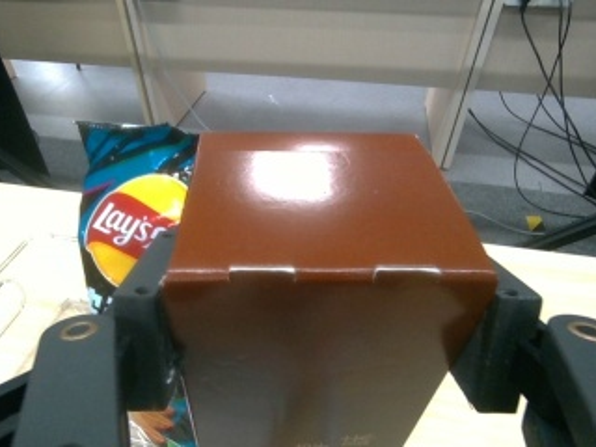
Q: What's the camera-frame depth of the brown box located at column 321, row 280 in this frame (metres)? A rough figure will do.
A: 0.07 metres
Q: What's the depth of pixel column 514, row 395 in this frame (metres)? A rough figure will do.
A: 0.08 metres
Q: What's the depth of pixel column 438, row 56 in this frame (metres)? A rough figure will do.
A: 1.36 metres
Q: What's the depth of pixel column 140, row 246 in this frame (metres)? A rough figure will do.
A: 0.17 metres
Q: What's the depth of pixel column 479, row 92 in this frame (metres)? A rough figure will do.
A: 2.09 metres
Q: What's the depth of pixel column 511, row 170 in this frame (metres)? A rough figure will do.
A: 1.64 metres
